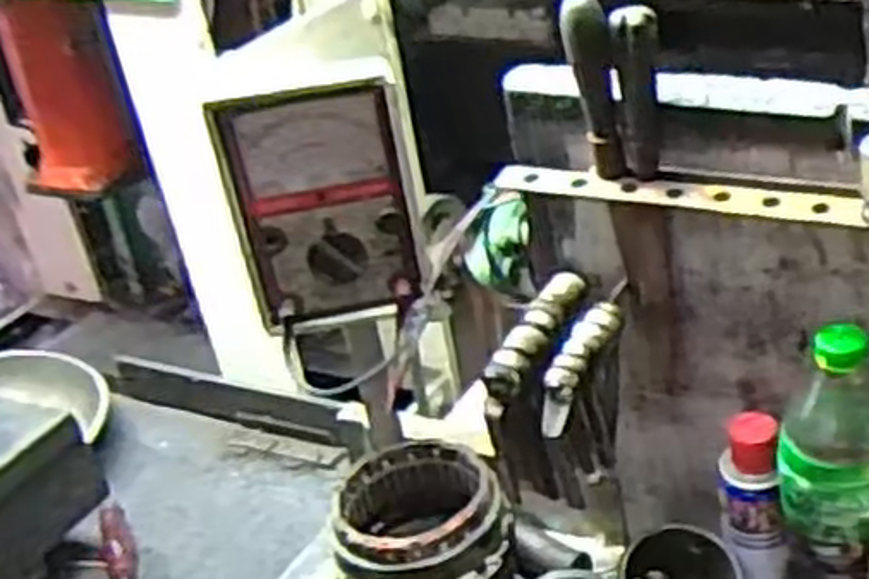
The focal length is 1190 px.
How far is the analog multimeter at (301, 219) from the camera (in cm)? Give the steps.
Edges: (295, 92), (338, 316)
True size ≈ 15.2 cm
Size in pixels = √((338 − 295)² + (316 − 92)²) = 228 px
Depth = focal length × true size ÷ size in pixels = 1190 × 15.2 ÷ 228 = 79.3 cm
